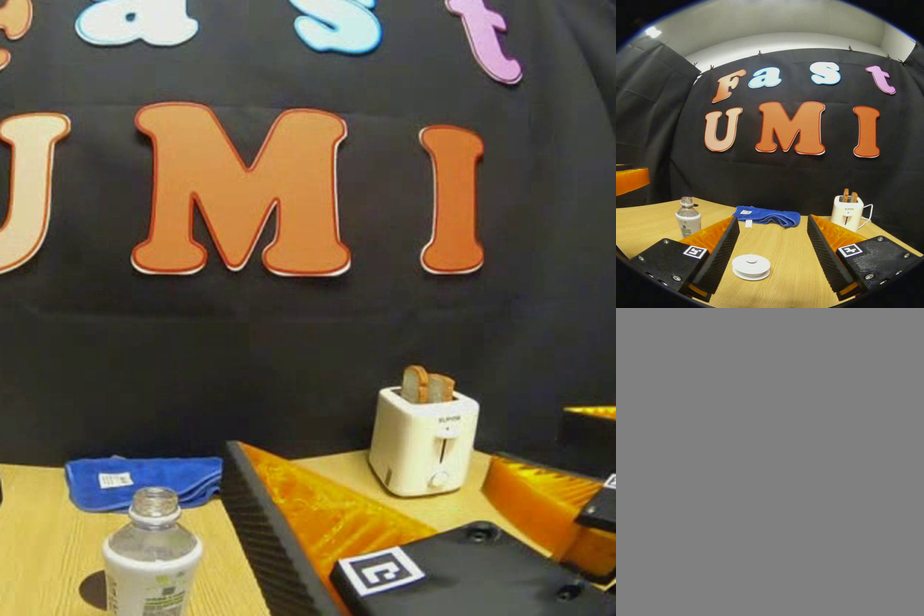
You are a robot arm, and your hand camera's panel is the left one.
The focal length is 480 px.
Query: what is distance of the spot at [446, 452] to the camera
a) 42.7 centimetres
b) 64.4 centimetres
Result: b
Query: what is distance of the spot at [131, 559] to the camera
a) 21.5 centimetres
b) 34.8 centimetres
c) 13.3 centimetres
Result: a
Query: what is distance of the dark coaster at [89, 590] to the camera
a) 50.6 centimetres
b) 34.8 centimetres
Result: b
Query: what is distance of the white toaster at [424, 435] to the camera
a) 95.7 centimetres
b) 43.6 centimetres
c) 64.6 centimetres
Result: c
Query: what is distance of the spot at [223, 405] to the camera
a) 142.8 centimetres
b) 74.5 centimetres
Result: b
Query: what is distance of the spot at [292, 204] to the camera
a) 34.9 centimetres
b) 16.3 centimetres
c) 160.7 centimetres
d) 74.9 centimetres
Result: d
